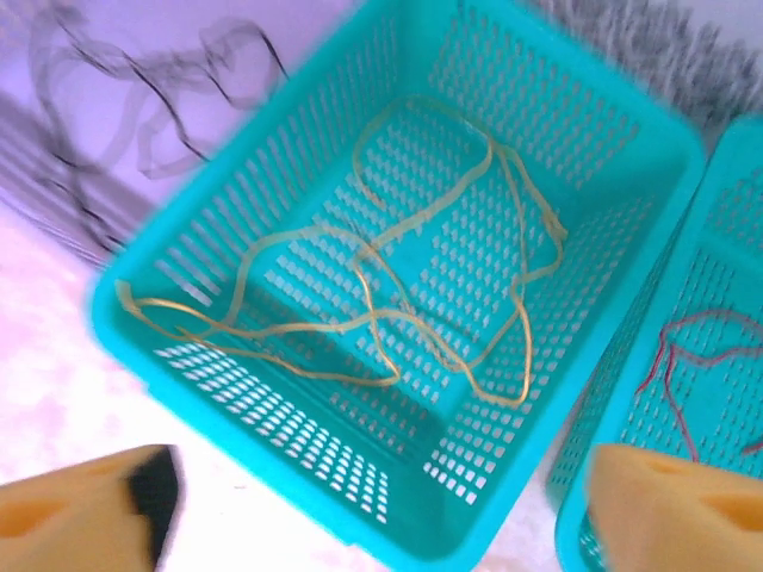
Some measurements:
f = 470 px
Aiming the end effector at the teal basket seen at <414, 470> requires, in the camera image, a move down.
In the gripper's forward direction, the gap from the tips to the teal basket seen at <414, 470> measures 0.187 meters.
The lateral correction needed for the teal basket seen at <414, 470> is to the right.
